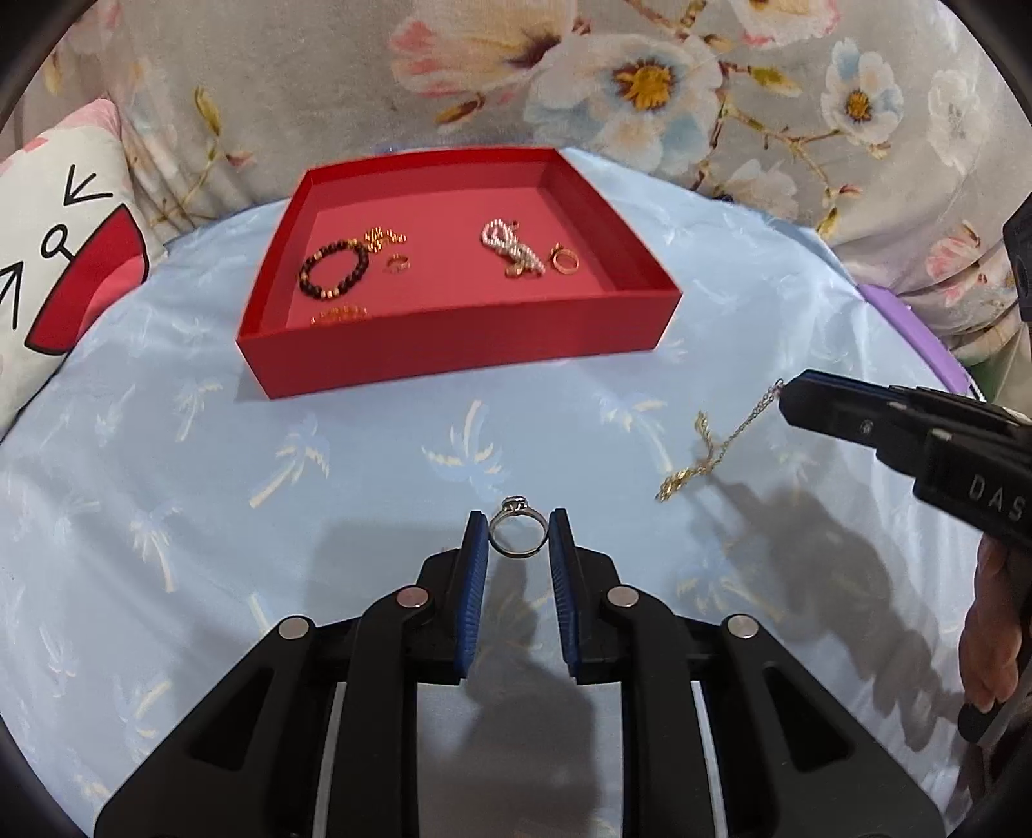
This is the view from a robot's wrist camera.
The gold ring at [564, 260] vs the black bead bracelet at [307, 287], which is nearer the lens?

The black bead bracelet.

